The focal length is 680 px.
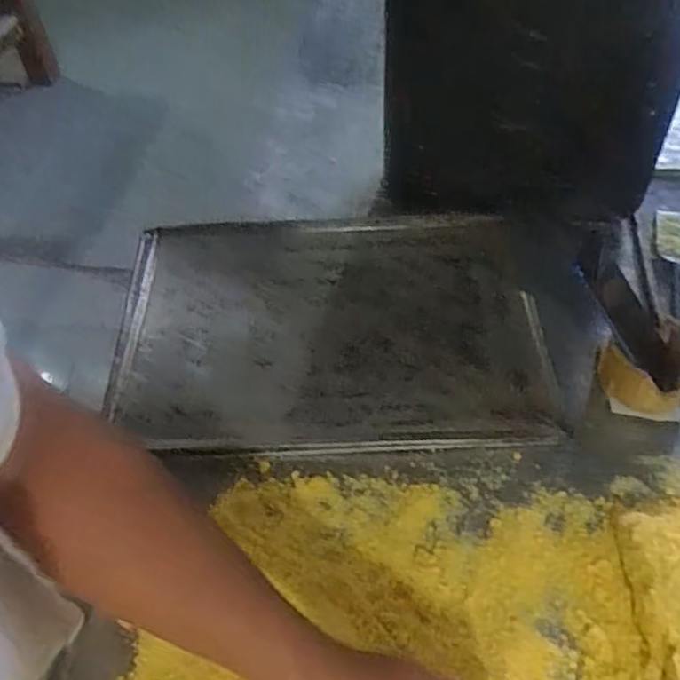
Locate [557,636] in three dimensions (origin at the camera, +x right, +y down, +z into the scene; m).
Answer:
(0.174, 0.236, 0.540)

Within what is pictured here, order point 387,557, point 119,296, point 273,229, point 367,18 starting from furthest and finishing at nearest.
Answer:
point 119,296 > point 367,18 > point 273,229 > point 387,557

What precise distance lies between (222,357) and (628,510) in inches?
16.90

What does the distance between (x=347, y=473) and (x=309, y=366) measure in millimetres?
137

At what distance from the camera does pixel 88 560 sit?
38.6 centimetres

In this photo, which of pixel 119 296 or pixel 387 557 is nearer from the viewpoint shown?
pixel 387 557

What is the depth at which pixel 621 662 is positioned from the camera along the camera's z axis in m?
0.52

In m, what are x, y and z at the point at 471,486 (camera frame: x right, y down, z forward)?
(0.124, 0.138, 0.634)

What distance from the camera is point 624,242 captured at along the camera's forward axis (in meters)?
0.85

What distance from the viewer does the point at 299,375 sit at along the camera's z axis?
721 mm

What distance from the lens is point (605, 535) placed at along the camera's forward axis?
0.59 metres

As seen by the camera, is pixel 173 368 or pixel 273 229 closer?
pixel 173 368

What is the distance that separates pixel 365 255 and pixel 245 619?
0.53 meters

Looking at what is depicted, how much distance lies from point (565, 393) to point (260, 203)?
499 millimetres

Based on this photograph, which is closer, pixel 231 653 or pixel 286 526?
pixel 231 653

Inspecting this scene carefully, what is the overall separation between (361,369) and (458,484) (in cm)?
16.2

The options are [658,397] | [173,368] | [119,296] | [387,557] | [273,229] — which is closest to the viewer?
[387,557]

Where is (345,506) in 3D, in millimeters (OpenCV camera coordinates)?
(5, 153, 623)

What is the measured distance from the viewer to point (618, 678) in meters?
0.51

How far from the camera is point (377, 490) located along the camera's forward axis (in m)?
0.63

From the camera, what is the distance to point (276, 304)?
79.1 cm

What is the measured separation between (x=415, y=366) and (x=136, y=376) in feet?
0.97

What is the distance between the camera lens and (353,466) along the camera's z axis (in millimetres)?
653
